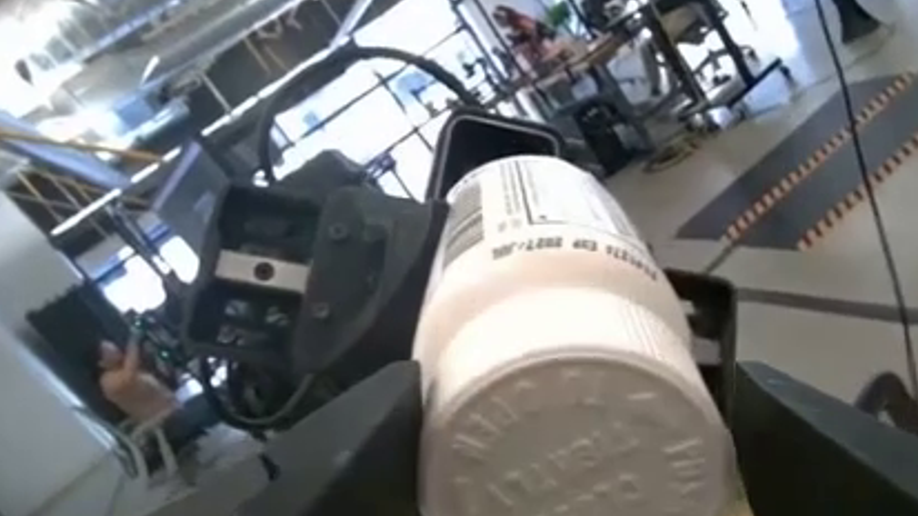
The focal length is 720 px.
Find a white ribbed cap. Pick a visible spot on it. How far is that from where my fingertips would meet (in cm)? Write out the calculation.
Where the fingertips would meet: at (586, 387), depth ~ 10.9 cm
White ribbed cap: at (574, 470), depth ~ 9.5 cm
Forward = object depth - fingertip depth = 9.5 - 10.9 = -1.4 cm
Right of the fingertips ~ -0.3 cm
Down from the fingertips ~ 0.9 cm
Distance = sqrt(forward**2 + right**2 + down**2) = sqrt((-1.4)**2 + (-0.3)**2 + 0.9**2) = 1.7 cm
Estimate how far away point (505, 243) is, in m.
0.12
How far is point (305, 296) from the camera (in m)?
0.22
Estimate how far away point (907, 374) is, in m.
1.94
